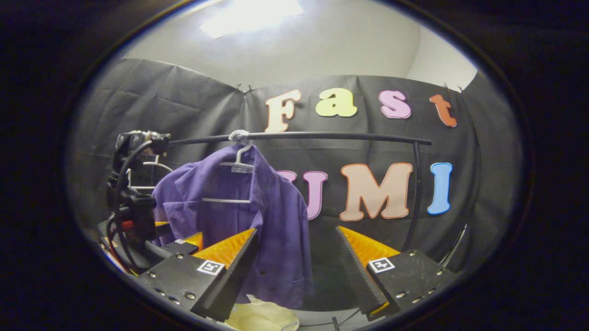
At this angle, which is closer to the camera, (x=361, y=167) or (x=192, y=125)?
(x=361, y=167)

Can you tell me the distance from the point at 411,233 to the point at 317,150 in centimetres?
59.2

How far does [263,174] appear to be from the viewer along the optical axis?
1.024ft

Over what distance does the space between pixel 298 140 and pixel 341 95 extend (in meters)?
0.424

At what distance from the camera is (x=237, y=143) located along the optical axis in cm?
32.7

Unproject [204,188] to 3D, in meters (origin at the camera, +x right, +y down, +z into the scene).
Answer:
(-0.168, 0.040, 0.229)

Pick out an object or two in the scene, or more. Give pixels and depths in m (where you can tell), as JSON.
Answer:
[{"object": "pale yellow hamper", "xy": [262, 317]}, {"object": "shirt", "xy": [230, 215], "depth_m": 0.290}]

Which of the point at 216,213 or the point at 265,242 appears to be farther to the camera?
the point at 265,242

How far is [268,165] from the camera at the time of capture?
12.73 inches

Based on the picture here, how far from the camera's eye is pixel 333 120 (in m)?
0.741

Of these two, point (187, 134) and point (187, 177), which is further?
point (187, 134)

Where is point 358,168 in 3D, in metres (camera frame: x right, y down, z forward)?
(0.281, -0.001, 0.615)

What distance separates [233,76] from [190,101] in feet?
2.107

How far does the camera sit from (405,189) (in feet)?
1.705

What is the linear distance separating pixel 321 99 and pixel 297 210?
772mm

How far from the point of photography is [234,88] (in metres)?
1.021

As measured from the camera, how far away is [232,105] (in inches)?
38.37

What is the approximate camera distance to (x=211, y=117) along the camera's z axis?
808 millimetres
